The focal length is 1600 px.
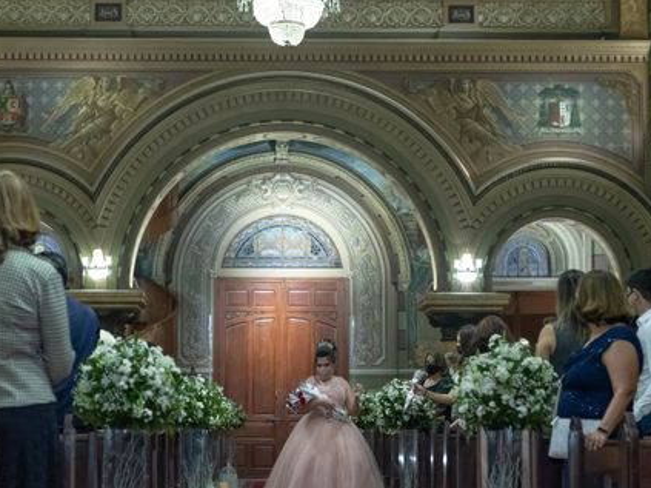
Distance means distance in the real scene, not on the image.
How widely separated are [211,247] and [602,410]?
73.7 feet

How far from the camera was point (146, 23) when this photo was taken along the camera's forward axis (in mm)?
22072

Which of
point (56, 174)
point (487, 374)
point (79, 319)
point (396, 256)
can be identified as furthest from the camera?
point (396, 256)

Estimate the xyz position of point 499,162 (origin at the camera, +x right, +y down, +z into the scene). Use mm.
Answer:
(2397, -1124, 22101)

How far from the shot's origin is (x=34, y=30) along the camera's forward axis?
72.0 ft

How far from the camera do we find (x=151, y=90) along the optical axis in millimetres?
22091

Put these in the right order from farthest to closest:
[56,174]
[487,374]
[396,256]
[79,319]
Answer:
1. [396,256]
2. [56,174]
3. [487,374]
4. [79,319]

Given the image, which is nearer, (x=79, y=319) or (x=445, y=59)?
(x=79, y=319)

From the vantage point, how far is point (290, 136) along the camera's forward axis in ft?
76.0

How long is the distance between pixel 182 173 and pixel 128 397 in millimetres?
13536

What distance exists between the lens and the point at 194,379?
16936 mm

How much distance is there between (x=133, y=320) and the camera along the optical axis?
22535 mm

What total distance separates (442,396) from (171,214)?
47.8 feet

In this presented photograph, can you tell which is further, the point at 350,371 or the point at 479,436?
the point at 350,371

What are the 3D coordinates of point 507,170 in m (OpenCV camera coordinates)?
(2.50, -1.02, 22.07)

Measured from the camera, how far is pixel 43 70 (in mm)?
21949

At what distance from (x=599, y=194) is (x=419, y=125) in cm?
267

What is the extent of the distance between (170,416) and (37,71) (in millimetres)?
13319

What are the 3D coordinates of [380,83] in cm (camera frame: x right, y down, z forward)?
(77, -222, 2219)

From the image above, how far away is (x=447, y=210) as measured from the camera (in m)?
22.1

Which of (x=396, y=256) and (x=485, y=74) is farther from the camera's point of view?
(x=396, y=256)

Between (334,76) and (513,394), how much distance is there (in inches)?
530

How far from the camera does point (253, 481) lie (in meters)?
28.9
